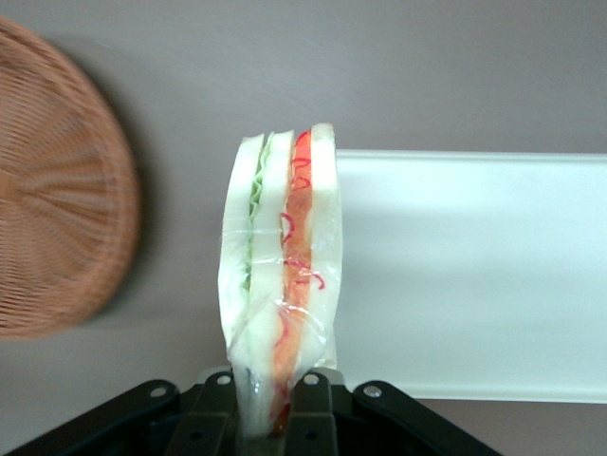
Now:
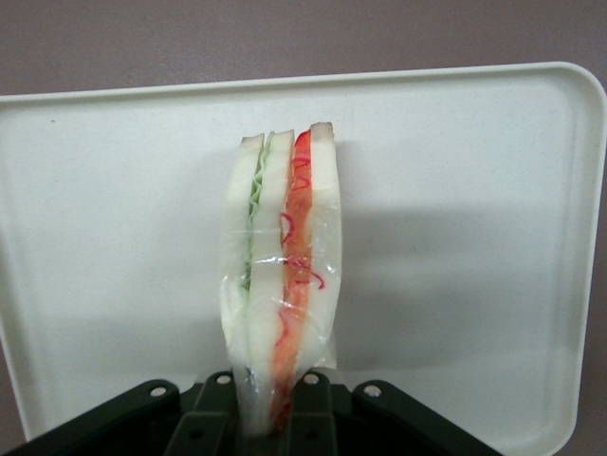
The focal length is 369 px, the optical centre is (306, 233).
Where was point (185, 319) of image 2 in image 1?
[407, 292]
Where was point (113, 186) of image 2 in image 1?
[380, 206]
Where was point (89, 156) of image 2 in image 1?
[370, 186]
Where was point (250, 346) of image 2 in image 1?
moved
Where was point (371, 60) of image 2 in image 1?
[556, 143]
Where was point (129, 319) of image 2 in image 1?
[371, 290]
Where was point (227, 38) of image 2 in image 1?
[470, 123]
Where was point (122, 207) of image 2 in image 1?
[383, 219]
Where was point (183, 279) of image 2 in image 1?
[412, 267]
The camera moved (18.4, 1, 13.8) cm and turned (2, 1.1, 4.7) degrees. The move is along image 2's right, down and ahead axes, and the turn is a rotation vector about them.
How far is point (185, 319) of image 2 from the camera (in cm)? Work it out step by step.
Same point in image 1: (407, 292)
Lens distortion: small
With the camera's turn undone = (407, 292) rotated by (-2, -1.1, -4.7) degrees = (405, 297)
Shift in x = 405 - 185 = 220 px
Pixels from centre = 405 - 306 = 99 px
Depth = (focal length * move right - pixels from centre * move ahead) / shift = (369 * 18.4 - 99 * 13.8) / 220 = (6789.6 - 1366.2) / 220 = 5423.4 / 220 = 24.7 cm
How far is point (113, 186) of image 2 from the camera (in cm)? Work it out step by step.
Same point in image 1: (380, 206)
Lens distortion: small
With the camera's turn undone = (380, 206) rotated by (-2, -1.1, -4.7) degrees = (371, 213)
Shift in x = 371 - 113 = 258 px
Pixels from centre = 371 - 306 = 65 px
Depth = (focal length * move right - pixels from centre * move ahead) / shift = (369 * 18.4 - 65 * 13.8) / 258 = (6789.6 - 897) / 258 = 5892.6 / 258 = 22.8 cm
